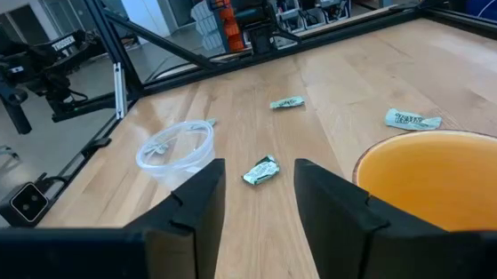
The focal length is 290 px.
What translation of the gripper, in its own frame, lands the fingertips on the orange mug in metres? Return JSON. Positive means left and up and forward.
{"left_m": -0.113, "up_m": -0.033, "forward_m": 0.053}
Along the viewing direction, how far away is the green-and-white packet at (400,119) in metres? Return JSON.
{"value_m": 0.349}
